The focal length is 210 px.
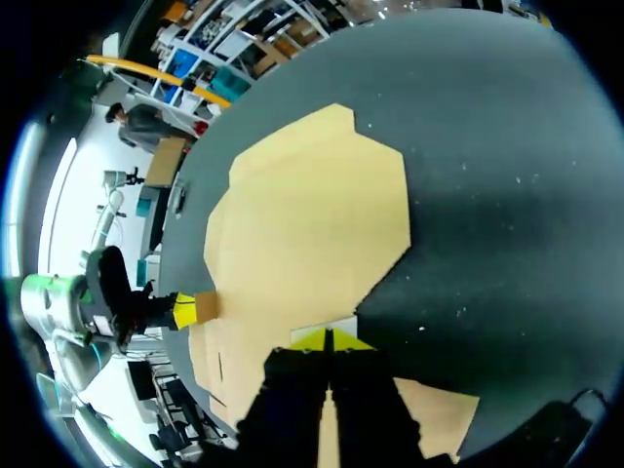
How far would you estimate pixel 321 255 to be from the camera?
14.6 cm

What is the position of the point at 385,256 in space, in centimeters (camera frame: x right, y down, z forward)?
(3.5, 0.4, 11.8)

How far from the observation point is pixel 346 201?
0.460ft

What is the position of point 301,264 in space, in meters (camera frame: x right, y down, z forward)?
(-0.019, 0.011, 0.156)

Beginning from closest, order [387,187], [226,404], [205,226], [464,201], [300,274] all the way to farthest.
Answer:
[464,201], [387,187], [300,274], [226,404], [205,226]

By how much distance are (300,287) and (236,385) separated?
170mm

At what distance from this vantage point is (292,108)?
0.206 meters

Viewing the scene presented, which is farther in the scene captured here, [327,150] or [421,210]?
[327,150]

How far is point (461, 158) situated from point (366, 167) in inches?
2.65

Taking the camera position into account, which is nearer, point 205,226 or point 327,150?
point 327,150

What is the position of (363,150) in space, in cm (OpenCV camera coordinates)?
(2.7, -7.5, 13.8)

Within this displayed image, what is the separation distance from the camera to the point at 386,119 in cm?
13.2

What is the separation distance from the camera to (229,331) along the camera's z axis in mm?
206

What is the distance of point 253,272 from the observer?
0.623ft

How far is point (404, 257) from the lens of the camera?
0.376ft

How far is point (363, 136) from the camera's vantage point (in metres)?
0.140

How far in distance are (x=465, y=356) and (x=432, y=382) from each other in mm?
25

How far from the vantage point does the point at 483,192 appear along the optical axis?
0.294 ft

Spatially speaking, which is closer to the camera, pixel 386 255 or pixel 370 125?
pixel 386 255

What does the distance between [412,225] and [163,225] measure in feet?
4.418

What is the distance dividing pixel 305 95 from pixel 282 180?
12.6 cm

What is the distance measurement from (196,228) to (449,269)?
375 mm

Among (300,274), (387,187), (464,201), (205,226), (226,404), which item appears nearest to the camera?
(464,201)
